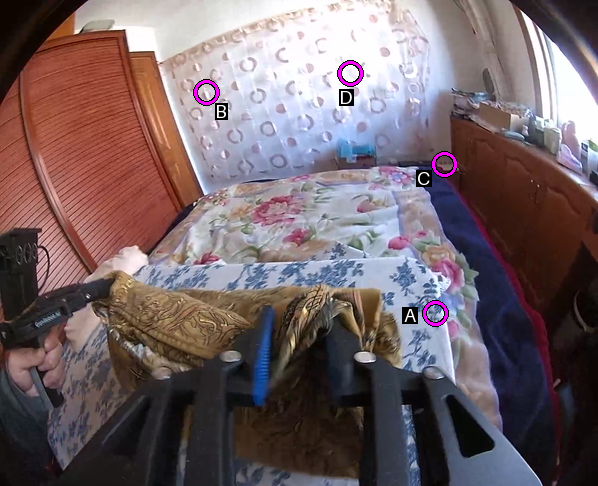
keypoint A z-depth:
22 centimetres.
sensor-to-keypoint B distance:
152 centimetres.
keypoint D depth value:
131 centimetres.
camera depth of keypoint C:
154 centimetres.
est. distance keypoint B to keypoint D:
120 centimetres.
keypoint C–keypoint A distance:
188 centimetres.
